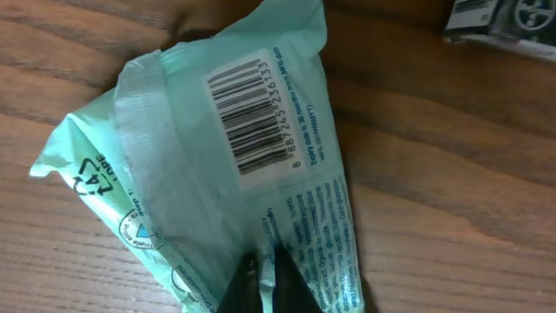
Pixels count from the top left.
| the surface at <188, 114> / the surface at <441, 312> distance | 4.3 inches. |
| the surface at <381, 294> distance from lens | 4.9 inches. |
| the surface at <437, 60> to the surface at <332, 208> straight line | 1.9 inches. |
| measured distance the surface at <549, 76> to the surface at <509, 123> | 0.6 inches. |
